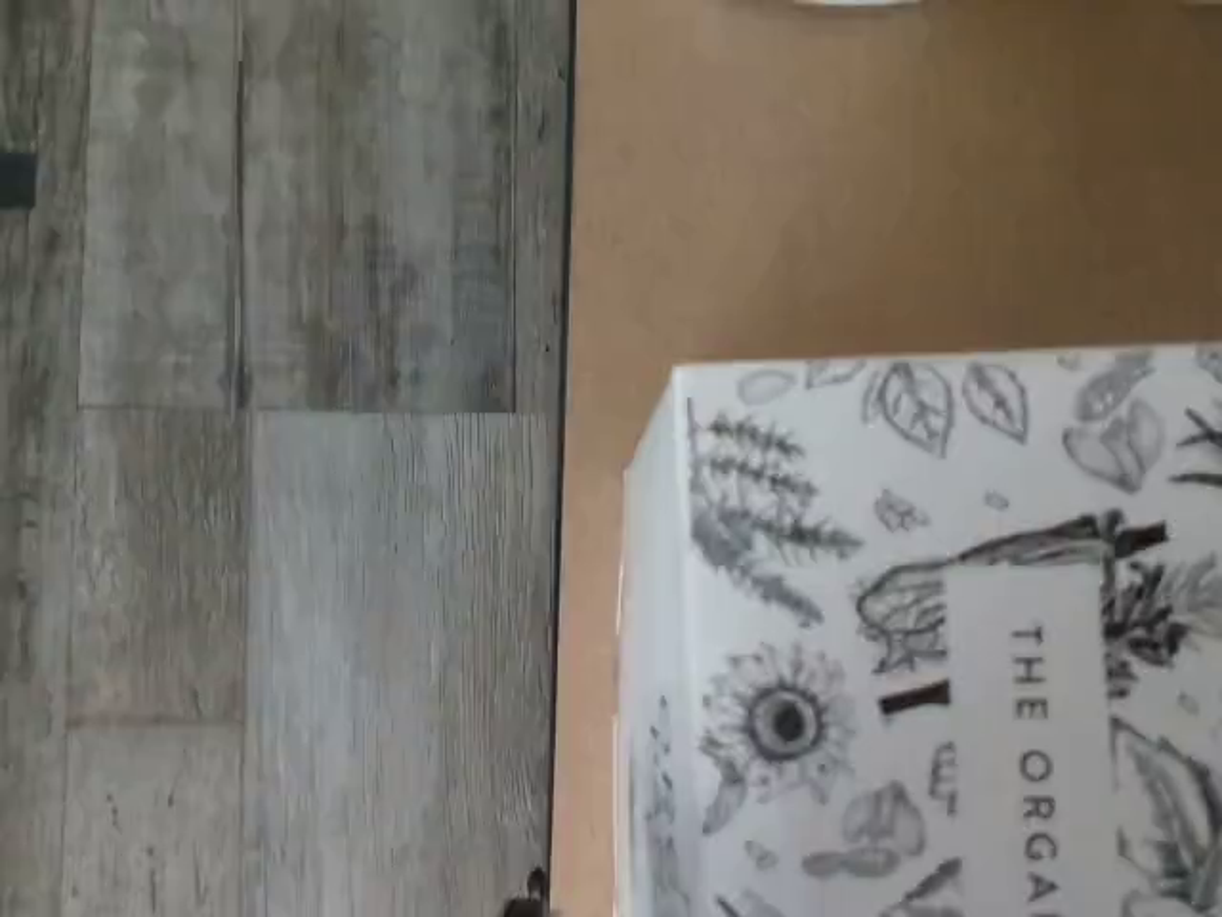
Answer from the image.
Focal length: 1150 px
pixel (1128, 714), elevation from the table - 7.3 inches.
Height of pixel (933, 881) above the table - 7.3 inches.
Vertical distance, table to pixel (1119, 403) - 7.2 inches.
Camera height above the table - 11.6 inches.
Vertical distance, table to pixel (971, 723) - 7.3 inches.
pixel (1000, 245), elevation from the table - 0.0 inches.
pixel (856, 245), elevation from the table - 0.0 inches.
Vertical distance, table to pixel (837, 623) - 7.2 inches.
